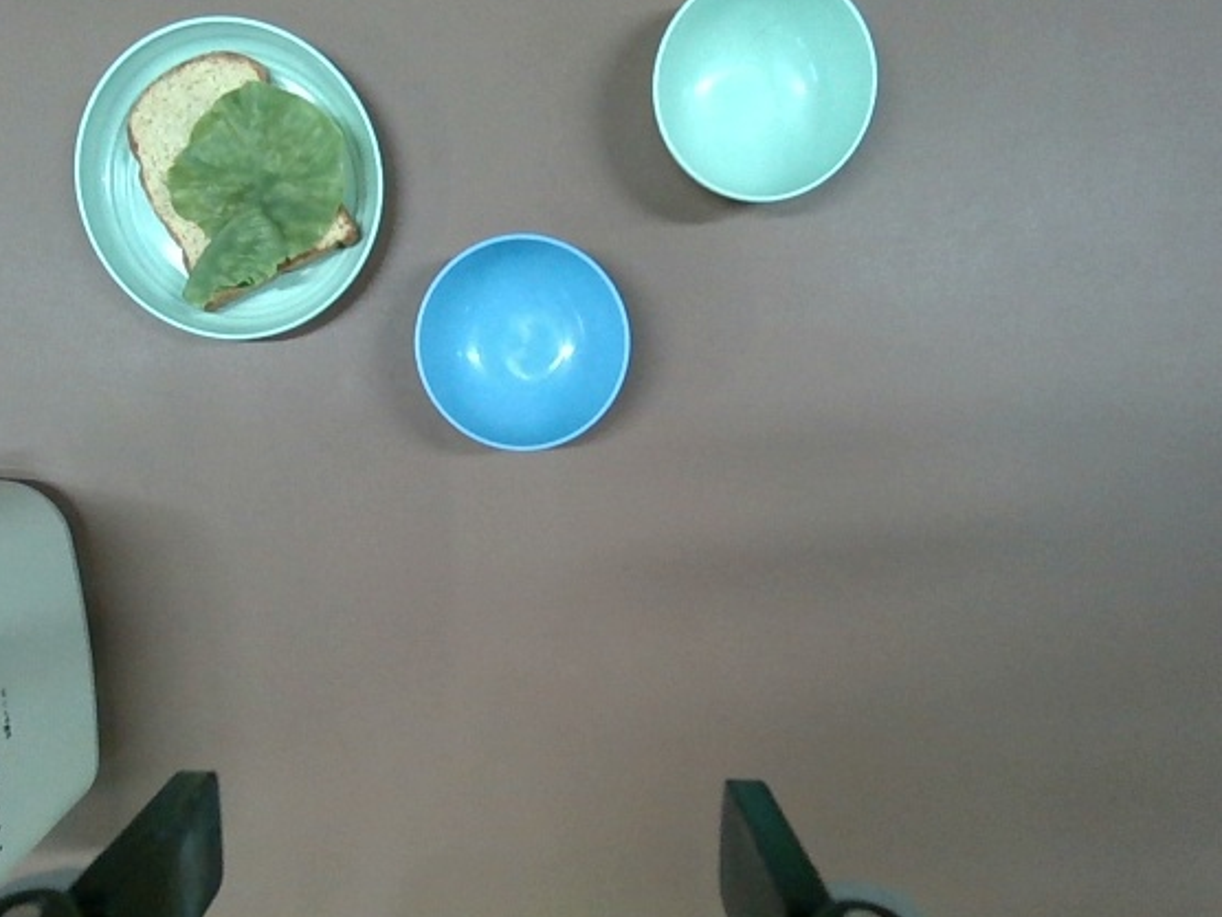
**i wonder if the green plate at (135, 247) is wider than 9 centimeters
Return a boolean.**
True

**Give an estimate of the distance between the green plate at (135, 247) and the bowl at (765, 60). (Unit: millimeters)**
The distance is about 433 millimeters.

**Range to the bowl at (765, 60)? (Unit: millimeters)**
549 millimeters, roughly.

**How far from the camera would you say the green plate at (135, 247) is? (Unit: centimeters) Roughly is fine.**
Close to 57 centimeters.

